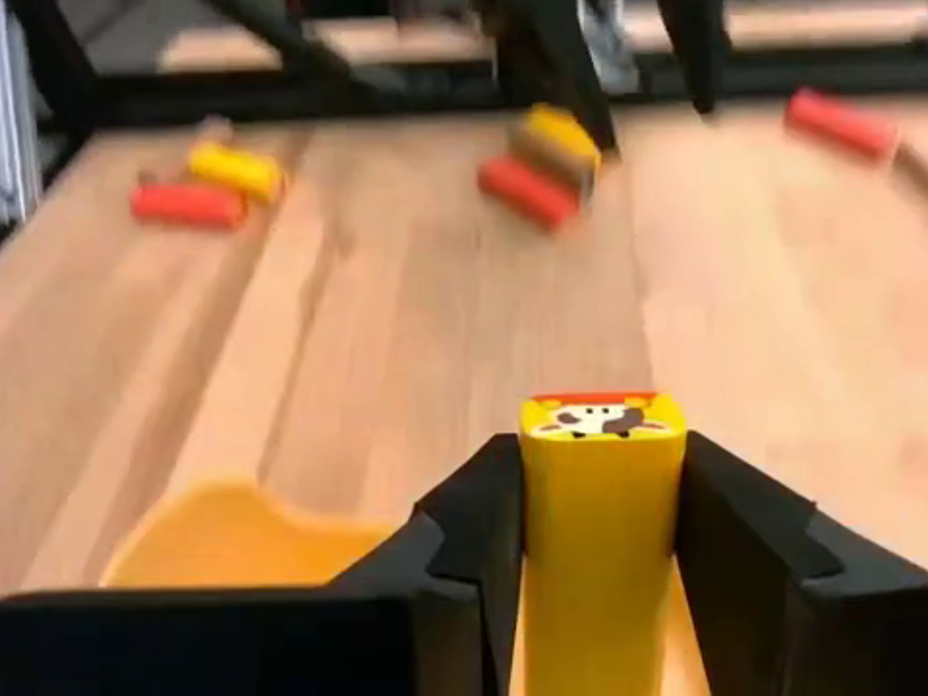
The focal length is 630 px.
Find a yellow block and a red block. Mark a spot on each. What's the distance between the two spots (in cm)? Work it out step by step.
Yellow block: pixel (225, 165), depth ≈ 43.4 cm
Red block: pixel (816, 115), depth ≈ 44.7 cm
Offset in the image plane ≈ 42.2 cm
Depth offset = 44.7 - 43.4 = 1.3 cm
Straight-line distance = √(offset in the image plane² + depth offset²) = √(42.2² + 1.3²) = 42.2 cm
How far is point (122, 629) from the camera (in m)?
0.03
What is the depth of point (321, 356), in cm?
33.6
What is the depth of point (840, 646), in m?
0.05
